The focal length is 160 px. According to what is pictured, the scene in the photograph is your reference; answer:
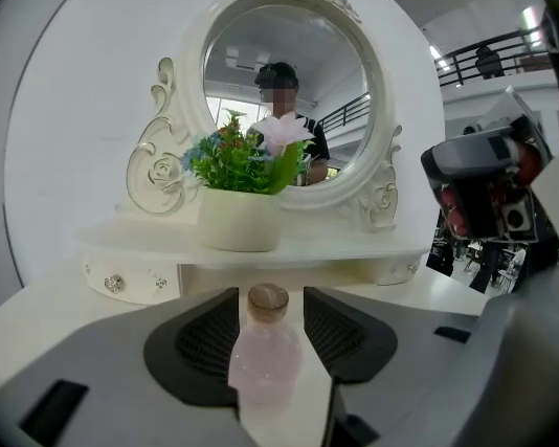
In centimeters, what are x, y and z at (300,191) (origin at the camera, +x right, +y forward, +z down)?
(4.4, 31.9, -6.7)

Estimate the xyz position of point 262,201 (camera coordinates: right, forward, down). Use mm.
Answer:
(-23, 204, -29)

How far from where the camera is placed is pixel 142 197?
23.8 centimetres

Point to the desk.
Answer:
(35, 314)

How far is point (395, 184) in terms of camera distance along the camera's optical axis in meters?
0.388

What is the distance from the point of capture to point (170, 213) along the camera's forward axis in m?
0.264

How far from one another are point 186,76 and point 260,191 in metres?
0.268

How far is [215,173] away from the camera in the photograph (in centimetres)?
19.3

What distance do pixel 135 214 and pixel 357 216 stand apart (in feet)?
1.626

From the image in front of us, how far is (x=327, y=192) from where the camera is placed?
33.5cm

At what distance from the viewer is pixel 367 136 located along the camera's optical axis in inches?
14.08

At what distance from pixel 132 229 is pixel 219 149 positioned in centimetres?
21.2

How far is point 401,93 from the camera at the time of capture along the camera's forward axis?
332 millimetres

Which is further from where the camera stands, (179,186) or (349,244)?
(349,244)

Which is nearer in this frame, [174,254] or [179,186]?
[174,254]

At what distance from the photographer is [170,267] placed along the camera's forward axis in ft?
0.598

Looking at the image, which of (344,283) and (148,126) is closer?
(148,126)

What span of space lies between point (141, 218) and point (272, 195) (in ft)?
0.848
